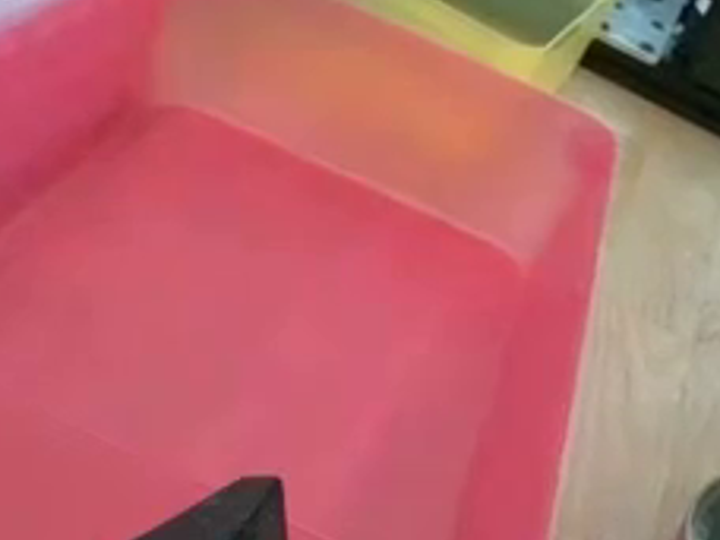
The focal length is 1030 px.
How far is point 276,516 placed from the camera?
10.2cm

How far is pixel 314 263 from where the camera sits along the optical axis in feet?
1.25

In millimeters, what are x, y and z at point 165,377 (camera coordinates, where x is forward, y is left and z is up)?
(313, 58, -33)

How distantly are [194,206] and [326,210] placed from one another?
0.177 feet

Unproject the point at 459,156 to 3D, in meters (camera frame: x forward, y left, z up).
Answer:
(0.414, -0.041, 0.045)

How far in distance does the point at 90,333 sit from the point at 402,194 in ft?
0.52

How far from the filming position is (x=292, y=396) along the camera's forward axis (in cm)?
32.2

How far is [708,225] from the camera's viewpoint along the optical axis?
0.51 meters

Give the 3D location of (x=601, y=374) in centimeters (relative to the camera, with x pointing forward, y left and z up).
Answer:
(38.2, -9.2, -4.0)

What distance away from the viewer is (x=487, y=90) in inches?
15.61

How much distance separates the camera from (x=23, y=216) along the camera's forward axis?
1.159 ft

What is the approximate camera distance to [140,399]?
11.92 inches

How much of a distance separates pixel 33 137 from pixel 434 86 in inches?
5.89

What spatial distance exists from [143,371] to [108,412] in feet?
0.07

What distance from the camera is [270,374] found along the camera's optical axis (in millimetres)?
327

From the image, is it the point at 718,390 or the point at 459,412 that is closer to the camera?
the point at 459,412

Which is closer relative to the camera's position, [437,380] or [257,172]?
[437,380]

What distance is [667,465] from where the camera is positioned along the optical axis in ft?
1.15

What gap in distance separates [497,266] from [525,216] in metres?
0.02
